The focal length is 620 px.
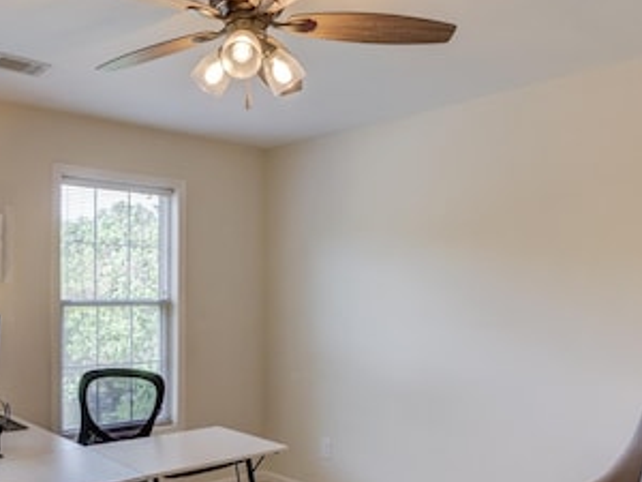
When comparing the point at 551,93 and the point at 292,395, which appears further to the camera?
the point at 292,395

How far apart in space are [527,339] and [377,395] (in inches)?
41.7

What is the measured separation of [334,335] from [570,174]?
1791 millimetres

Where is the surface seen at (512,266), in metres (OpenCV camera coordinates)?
(1.00, 0.15, 3.49)

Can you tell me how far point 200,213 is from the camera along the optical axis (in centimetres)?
443

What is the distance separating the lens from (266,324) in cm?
478

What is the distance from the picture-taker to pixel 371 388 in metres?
4.06

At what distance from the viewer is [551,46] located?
296cm

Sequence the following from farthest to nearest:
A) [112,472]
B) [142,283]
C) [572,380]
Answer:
[142,283] → [572,380] → [112,472]

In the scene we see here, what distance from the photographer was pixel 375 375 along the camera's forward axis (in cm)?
405

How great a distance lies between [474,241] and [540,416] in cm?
100

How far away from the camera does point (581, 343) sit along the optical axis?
3218 millimetres

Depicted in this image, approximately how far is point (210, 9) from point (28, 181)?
2187mm

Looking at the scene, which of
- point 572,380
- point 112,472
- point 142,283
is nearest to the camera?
point 112,472

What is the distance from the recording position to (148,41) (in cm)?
273

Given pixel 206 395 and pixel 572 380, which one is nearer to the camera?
pixel 572 380

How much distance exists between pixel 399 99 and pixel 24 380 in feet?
8.89

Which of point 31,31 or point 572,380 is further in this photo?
point 572,380

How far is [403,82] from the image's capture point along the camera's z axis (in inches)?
133

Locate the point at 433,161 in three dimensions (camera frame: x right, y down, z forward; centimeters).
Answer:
(64, -45, 386)

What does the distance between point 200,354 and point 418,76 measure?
2.36m

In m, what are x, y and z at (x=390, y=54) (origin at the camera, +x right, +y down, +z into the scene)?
(0.29, -0.83, 2.99)

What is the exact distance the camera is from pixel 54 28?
2.54 meters
